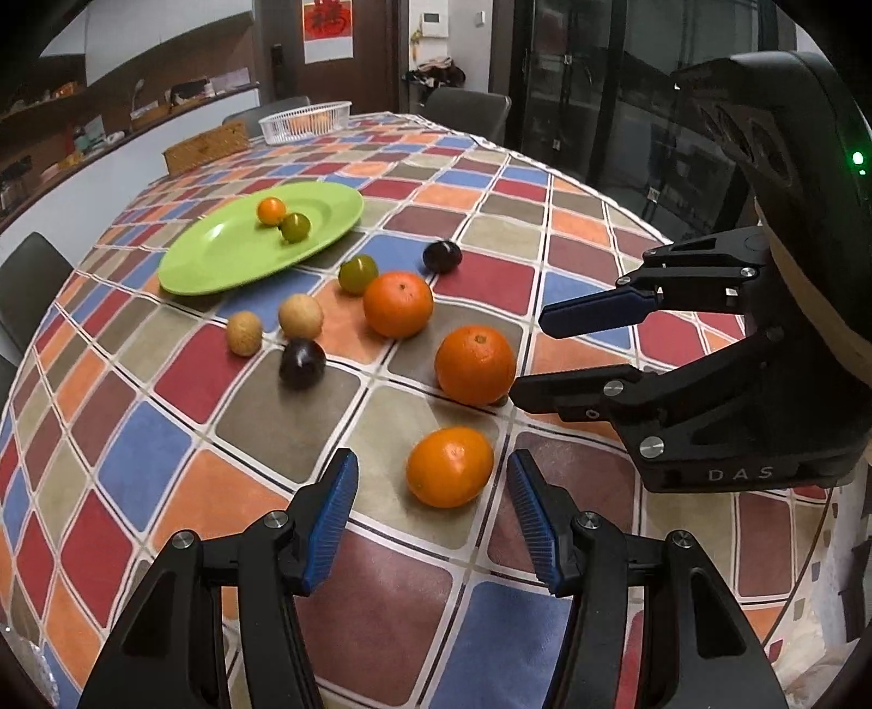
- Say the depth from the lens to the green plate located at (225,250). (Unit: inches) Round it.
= 11
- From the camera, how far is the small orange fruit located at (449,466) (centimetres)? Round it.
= 12
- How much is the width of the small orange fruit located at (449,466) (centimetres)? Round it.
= 4
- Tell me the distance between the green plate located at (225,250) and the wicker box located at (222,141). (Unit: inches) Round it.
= 28
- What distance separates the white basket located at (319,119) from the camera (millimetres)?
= 614
